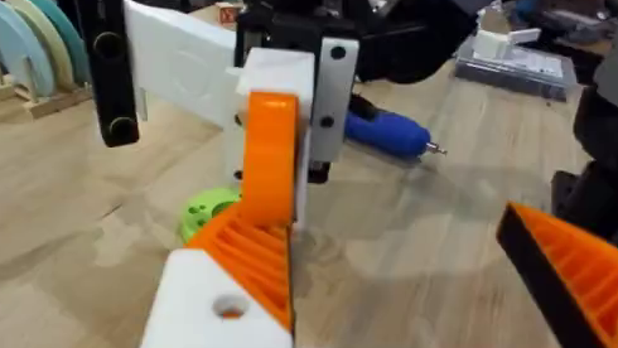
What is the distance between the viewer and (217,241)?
0.157m

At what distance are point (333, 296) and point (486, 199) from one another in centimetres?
23.8

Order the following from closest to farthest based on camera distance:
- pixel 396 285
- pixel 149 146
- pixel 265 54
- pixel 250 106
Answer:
pixel 250 106 → pixel 265 54 → pixel 396 285 → pixel 149 146

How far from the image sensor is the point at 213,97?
28.3 centimetres

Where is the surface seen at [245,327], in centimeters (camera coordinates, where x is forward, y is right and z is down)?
(11.8, -1.7, 4.0)

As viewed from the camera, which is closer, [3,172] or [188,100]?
[188,100]

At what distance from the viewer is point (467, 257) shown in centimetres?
43.1

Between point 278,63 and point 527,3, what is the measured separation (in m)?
1.246

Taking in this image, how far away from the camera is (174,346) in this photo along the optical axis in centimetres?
11.1

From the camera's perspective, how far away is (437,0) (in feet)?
1.107

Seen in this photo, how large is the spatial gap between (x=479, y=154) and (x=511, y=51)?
347 millimetres

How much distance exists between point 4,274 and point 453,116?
58.5 centimetres

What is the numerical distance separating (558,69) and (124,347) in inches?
32.33

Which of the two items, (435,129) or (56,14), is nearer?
(56,14)

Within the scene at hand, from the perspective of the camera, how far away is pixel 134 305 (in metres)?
0.333

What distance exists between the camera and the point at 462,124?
66.8 cm

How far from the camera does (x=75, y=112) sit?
55.3cm

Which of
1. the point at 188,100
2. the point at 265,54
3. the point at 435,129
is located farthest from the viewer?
the point at 435,129

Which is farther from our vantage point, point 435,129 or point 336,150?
point 435,129

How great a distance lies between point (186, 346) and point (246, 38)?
0.174 m

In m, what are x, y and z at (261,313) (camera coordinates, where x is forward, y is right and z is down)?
(0.125, -0.013, 0.039)

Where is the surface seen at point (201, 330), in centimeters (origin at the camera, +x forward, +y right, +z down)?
(11.6, -2.8, 4.0)

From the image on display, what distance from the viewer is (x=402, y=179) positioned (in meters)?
0.524
